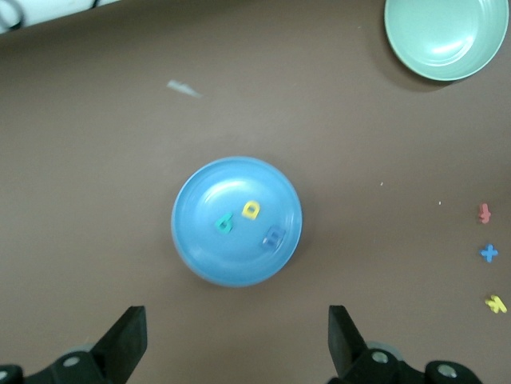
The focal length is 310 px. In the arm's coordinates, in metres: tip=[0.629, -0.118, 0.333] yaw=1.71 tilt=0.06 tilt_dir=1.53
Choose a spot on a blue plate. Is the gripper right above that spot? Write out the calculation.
Blue plate: pixel (236, 220)
Going straight down, the gripper lands at: (240, 214)
Gap right in the image: about -0.006 m
Gap up in the image: about -0.008 m
Image right, in the arm's axes = (cos(yaw), sin(yaw)) = (cos(1.71), sin(1.71)) = (-0.139, 0.990)
Image up, in the arm's axes = (-sin(yaw), cos(yaw)) = (-0.990, -0.139)
Move = gap right * image right + gap up * image up = -0.006 * (-0.139, 0.990) + (-0.008) * (-0.990, -0.139) = (0.009, -0.005) m
Goal = tip + move = (0.629, -0.118) + (0.009, -0.005) = (0.638, -0.123) m
Distance to move = sqrt(0.009^2 + (-0.005)^2) = 0.010 m
Lined up (within 0.02 m)? 0.010 < 0.02, so yes
